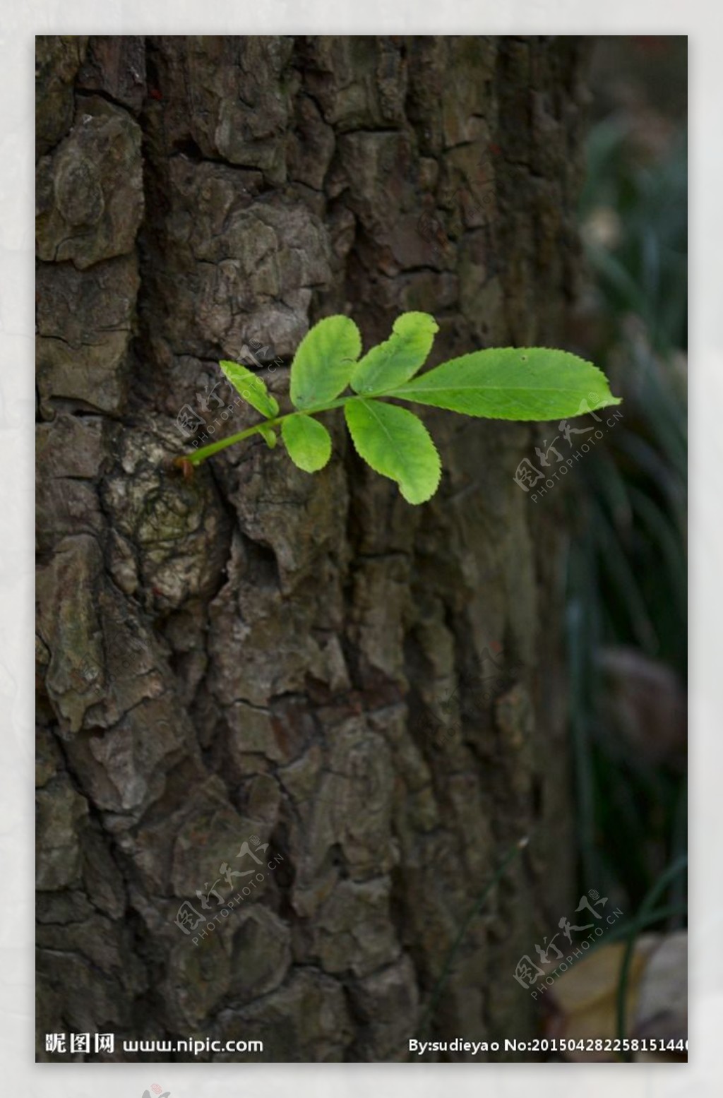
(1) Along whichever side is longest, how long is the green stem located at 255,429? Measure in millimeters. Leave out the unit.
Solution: 54
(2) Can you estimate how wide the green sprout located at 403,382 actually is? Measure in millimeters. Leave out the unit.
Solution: 49
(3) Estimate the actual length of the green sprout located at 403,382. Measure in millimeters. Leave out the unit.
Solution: 116
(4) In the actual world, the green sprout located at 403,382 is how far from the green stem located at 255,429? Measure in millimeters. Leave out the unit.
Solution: 42
